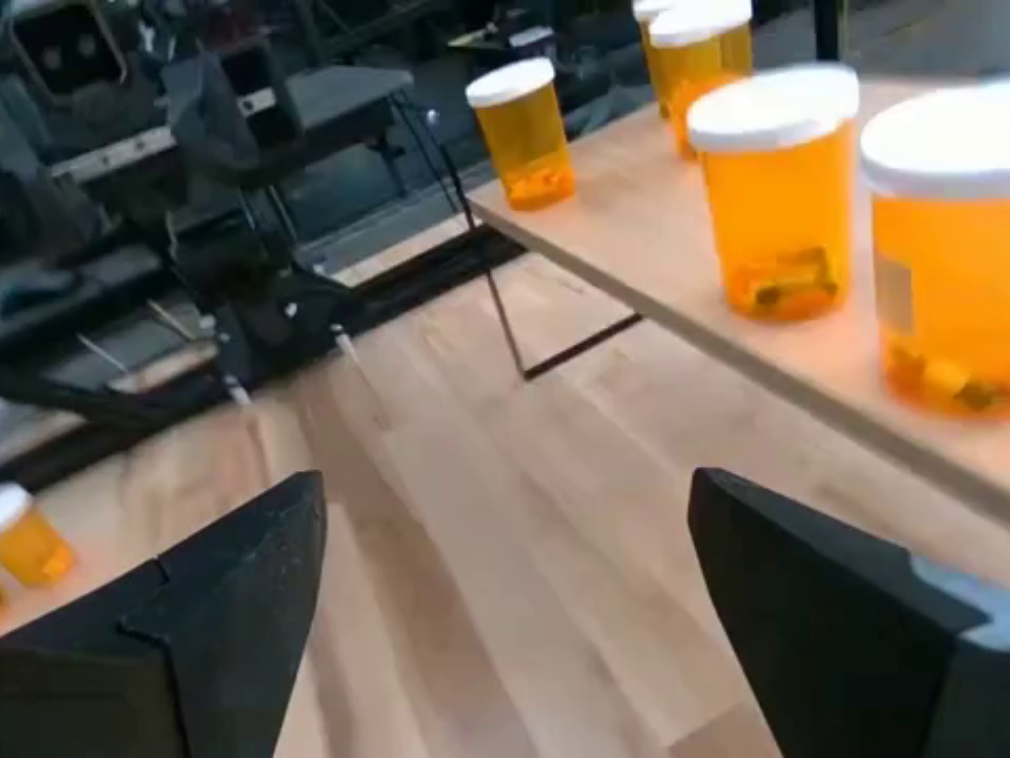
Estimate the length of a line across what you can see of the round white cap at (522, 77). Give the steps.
Real span ≈ 4.5 cm
Endpoints: (468, 96), (552, 68)
Span in the image = √((552 - 468)² + (96 - 68)²) = 89 px
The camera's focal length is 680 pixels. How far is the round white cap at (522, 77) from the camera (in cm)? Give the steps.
Distance from the camera = focal length × real span / span in the image = 680 × 4.5 / 89 = 34.4 cm
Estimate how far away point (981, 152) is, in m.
0.13
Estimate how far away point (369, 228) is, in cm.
333.1
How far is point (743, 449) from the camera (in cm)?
37.2
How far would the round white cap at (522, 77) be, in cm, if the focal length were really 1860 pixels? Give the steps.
Distance from the camera = focal length × real span / span in the image = 1860 × 4.5 / 89 = 94.0 cm
